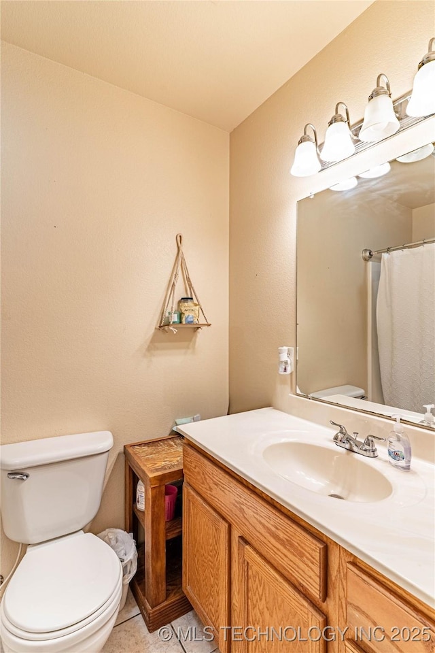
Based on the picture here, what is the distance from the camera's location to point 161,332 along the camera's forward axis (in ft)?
5.74

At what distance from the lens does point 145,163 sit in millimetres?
1695

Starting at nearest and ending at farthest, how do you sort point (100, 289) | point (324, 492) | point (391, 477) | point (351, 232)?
point (391, 477), point (324, 492), point (351, 232), point (100, 289)

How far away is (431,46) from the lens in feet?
3.11

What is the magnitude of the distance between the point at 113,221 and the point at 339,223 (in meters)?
1.12

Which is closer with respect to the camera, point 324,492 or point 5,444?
point 324,492

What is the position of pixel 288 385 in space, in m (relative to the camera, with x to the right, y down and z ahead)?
(0.36, 0.30, 1.53)

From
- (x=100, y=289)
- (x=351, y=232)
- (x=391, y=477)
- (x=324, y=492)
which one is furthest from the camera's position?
(x=100, y=289)

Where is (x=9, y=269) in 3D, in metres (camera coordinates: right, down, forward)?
(-0.93, -0.25, 1.36)

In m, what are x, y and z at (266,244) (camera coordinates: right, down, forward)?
(0.27, -0.46, 1.68)

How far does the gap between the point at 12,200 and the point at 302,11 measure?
57.0 inches

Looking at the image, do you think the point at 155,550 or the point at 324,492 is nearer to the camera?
the point at 324,492

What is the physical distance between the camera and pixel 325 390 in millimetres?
1341

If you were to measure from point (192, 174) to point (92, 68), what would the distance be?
2.23 ft

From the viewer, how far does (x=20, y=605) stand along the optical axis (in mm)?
990

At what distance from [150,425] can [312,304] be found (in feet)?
3.60

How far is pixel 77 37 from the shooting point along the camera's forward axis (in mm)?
1327

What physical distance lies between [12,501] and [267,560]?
1.05 meters

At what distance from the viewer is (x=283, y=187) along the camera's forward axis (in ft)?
5.14

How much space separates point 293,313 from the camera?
1.50 meters

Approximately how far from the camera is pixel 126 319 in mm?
1642

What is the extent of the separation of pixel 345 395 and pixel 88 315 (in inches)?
50.0

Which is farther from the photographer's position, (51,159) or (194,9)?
(51,159)
